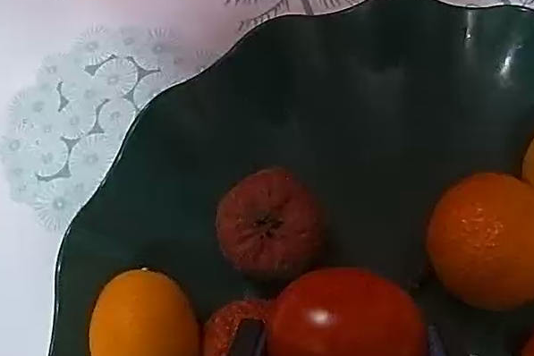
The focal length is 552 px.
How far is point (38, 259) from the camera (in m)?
0.165
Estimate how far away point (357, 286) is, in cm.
11.5
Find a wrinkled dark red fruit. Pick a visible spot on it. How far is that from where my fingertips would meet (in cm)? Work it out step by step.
Where the fingertips would meet: at (338, 342), depth ≈ 13.1 cm
Wrinkled dark red fruit: at (268, 220), depth ≈ 14.6 cm
Forward = object depth - fingertip depth = 14.6 - 13.1 = 1.5 cm
Right of the fingertips ≈ -1.9 cm
Down from the fingertips ≈ -2.9 cm
Total distance = √(forward² + right² + down²) = √(1.5² + (-1.9)² + (-2.9)²) = 3.8 cm
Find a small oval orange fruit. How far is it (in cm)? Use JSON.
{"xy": [142, 337], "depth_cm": 12.7}
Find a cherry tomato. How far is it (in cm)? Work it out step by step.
Position in the image: (348, 341)
Opposite edges: (268, 344), (428, 344)
Size in pixels = 428 - 268 = 160 px
Real size ≈ 3.4 cm
Distance from the camera = focal length · real size / size in pixels = 552 · 3.4 / 160 = 11.7 cm
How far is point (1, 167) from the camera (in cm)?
17.4
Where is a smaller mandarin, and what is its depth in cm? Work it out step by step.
Position in the image: (494, 240)
Opposite edges: (460, 299), (529, 185)
Size in pixels = √((529 - 460)² + (299 - 185)²) = 133 px
Real size ≈ 3.6 cm
Distance from the camera = focal length · real size / size in pixels = 552 · 3.6 / 133 = 14.9 cm
